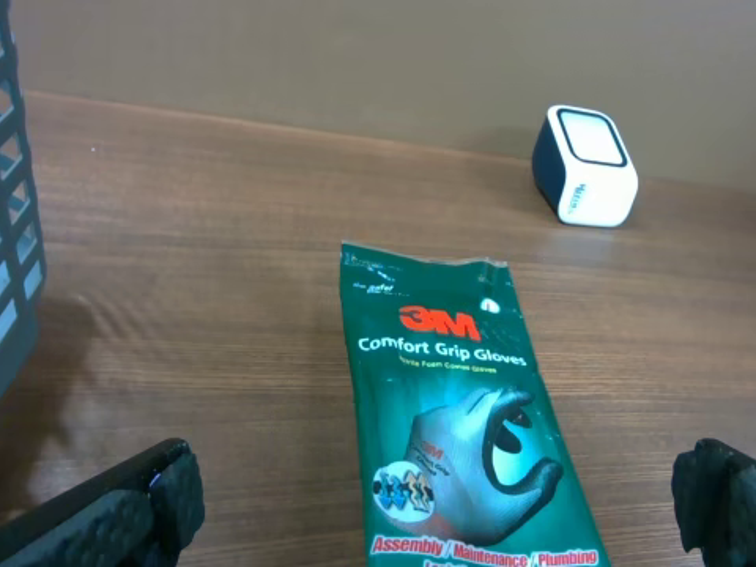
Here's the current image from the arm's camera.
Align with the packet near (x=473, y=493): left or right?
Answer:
Right.
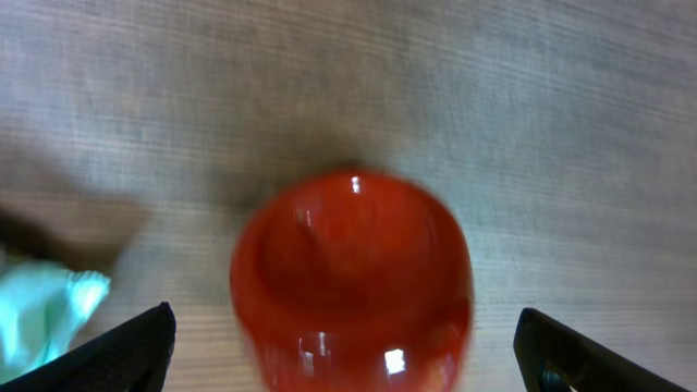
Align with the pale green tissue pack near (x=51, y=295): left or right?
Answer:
Left.
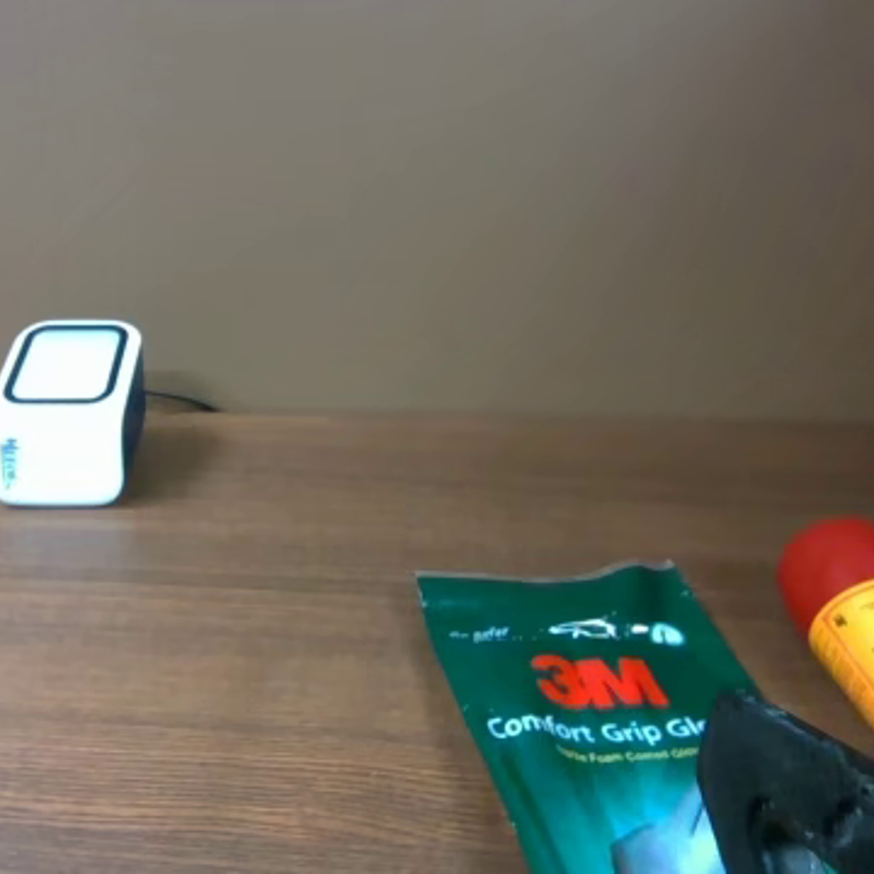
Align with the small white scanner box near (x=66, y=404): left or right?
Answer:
Left.
